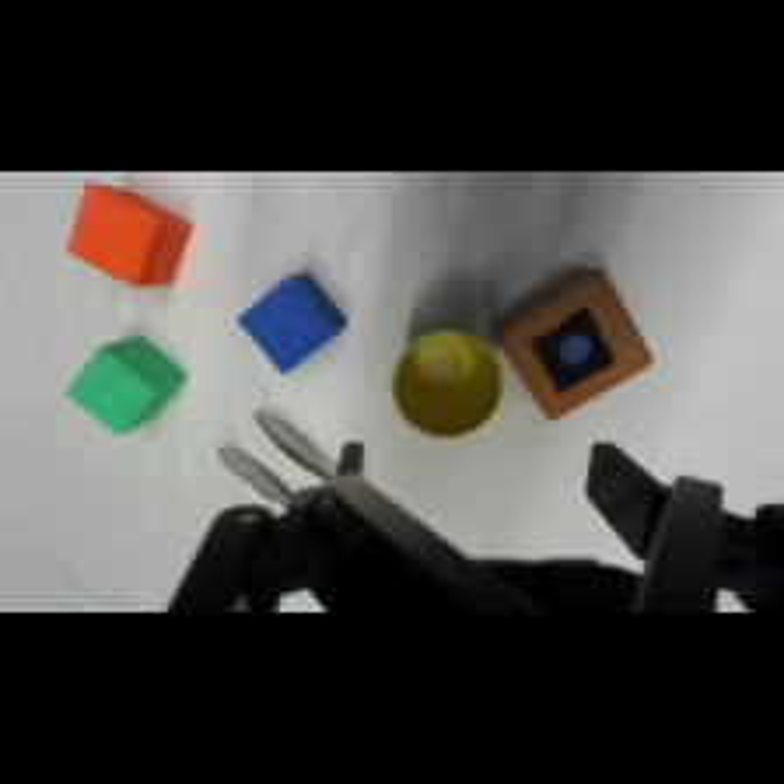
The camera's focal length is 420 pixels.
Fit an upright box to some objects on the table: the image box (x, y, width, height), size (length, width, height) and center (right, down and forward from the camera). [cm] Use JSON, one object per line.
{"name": "orange block", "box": [66, 182, 126, 105], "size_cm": [6.1, 6.0, 5.0], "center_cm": [-19.9, -12.2, 33.5]}
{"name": "blue block", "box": [238, 273, 108, 101], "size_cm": [6.2, 5.5, 4.9], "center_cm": [-7.5, -5.8, 34.5]}
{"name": "green block", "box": [66, 336, 120, 98], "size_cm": [6.2, 6.1, 5.1], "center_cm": [-22.1, -0.7, 36.9]}
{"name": "yellow cup", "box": [392, 332, 112, 106], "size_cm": [7.9, 6.6, 6.8], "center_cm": [4.2, -0.8, 34.1]}

